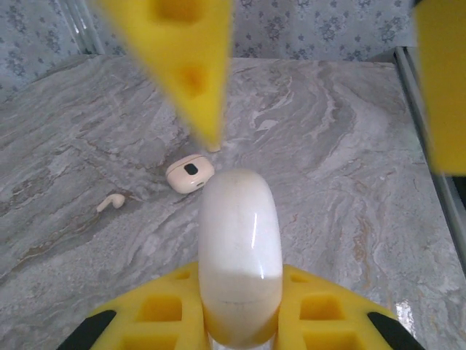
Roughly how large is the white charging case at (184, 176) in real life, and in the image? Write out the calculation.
Real span: about 5.2 cm
Edges: (170, 184), (210, 164)
Span in pixels = sqrt((210 - 170)^2 + (184 - 164)^2) = 45 px
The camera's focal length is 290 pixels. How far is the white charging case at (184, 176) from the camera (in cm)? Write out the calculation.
Depth = focal length * real span / span in pixels = 290 * 5.2 / 45 = 33.5 cm
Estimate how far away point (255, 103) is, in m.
0.46
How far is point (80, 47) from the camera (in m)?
0.70
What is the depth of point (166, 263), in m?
0.27
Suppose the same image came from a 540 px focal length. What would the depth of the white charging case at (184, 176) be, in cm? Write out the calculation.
Depth = focal length * real span / span in pixels = 540 * 5.2 / 45 = 62.4 cm
